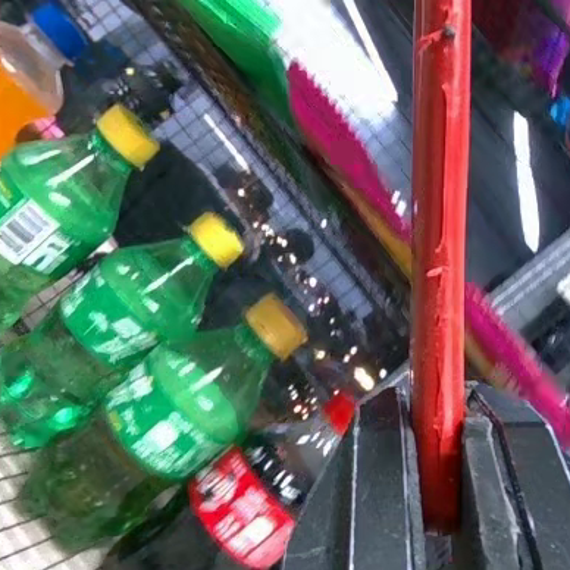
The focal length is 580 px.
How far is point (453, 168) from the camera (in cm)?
7.8
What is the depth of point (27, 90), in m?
0.318
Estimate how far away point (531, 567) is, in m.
0.062
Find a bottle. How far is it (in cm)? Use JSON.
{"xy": [40, 212], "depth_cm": 27.5}
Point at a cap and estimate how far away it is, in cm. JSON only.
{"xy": [268, 316], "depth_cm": 27.4}
